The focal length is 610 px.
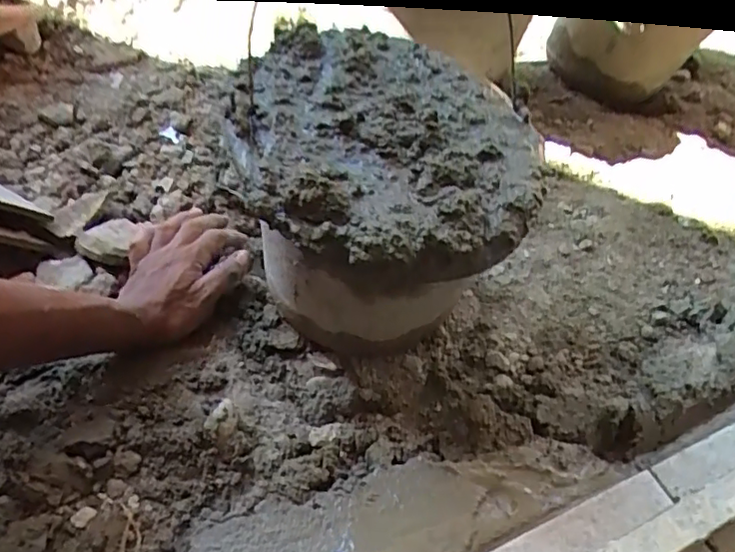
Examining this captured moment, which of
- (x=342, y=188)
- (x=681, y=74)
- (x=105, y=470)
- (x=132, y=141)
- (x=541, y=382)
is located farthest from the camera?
(x=681, y=74)

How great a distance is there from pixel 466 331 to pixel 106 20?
2.758 feet

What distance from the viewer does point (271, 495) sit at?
46.4 centimetres

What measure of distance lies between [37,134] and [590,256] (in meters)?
0.725

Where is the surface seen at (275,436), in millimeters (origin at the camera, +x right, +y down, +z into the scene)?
(-81, 140, 529)

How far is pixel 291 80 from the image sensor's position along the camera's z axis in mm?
521

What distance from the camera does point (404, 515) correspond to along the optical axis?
457mm

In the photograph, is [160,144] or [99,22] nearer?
[160,144]

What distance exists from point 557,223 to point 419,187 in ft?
1.165

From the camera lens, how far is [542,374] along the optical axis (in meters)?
0.577

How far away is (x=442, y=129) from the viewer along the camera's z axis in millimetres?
491

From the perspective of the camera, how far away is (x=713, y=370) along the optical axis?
0.556 meters

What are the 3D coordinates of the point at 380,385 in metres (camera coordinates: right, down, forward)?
(0.013, 0.101, 0.563)

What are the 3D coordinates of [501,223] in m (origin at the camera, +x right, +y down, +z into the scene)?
(0.093, -0.036, 0.422)

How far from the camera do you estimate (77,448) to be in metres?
0.487

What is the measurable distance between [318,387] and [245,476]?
0.101m

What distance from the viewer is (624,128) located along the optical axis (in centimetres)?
87.6

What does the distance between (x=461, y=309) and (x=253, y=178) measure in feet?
0.976

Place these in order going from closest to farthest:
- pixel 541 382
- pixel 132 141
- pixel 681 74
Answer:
pixel 541 382 → pixel 132 141 → pixel 681 74

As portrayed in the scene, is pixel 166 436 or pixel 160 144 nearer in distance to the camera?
pixel 166 436

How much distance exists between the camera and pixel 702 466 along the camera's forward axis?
19.62 inches

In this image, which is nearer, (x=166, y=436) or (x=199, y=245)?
(x=166, y=436)

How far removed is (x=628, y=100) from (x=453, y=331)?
0.580 m
